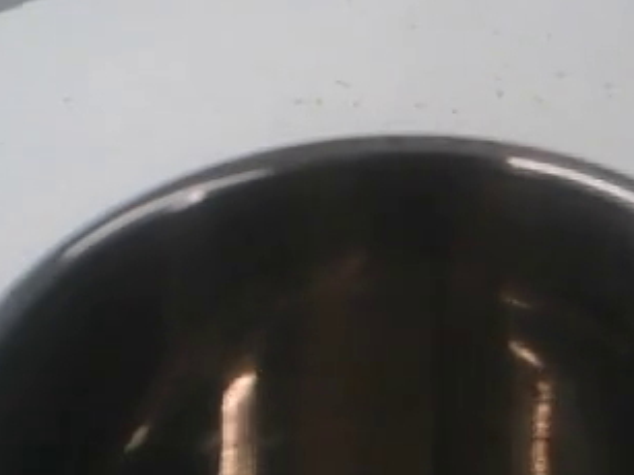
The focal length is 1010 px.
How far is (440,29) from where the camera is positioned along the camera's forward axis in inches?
14.94

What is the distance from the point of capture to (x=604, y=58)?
0.349 m

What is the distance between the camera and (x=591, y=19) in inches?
14.32

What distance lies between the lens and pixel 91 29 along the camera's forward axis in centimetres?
43.0

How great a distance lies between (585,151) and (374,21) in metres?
0.109

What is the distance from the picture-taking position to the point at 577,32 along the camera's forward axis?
14.22 inches

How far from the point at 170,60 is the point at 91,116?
0.125 feet

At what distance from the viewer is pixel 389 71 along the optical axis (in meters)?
0.371

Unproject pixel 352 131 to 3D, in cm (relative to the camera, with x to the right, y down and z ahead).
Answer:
(1.2, -3.7, 35.5)

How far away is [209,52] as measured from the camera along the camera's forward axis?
403 mm

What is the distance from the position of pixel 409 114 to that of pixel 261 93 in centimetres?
6.0

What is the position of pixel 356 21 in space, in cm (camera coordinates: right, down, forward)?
(1.5, -8.3, 39.4)

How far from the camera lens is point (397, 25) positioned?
0.387 m

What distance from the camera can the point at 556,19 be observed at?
36.9 centimetres

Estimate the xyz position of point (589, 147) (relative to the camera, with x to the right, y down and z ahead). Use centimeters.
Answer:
(8.8, -2.9, 32.4)
